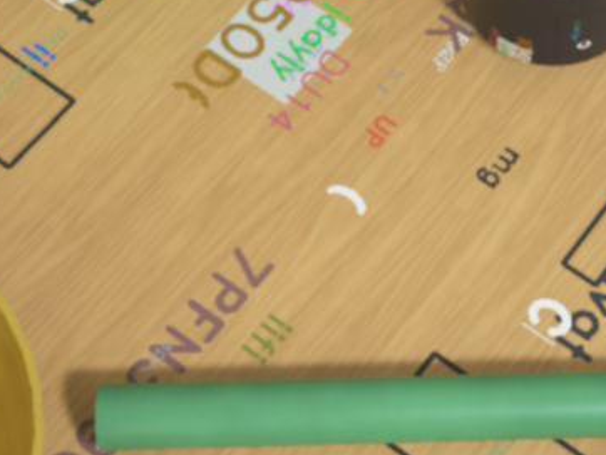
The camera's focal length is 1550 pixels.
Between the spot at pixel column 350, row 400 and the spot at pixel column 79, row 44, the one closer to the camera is the spot at pixel column 350, row 400.
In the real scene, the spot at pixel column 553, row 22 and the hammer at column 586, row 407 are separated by 159 millimeters, point to point.
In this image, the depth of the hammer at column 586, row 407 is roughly 570 millimeters.
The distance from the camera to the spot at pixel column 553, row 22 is 625 millimeters.
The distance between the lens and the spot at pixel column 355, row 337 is 614 millimeters.
